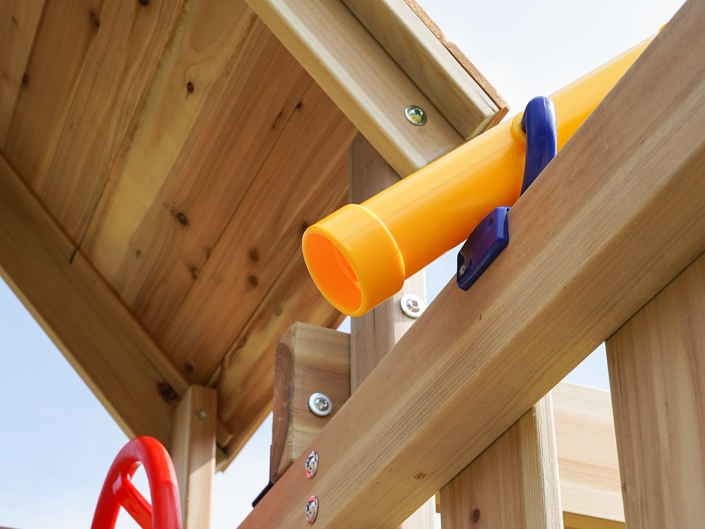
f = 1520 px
Edge to edge, the telescope lens end spans 2.5 inches.
The blue mounting bracket near 498,217 and the telescope barrel near 438,202 sit about 1.8 inches from each other.
Width-wise, the telescope barrel comes in at 2.1 inches.
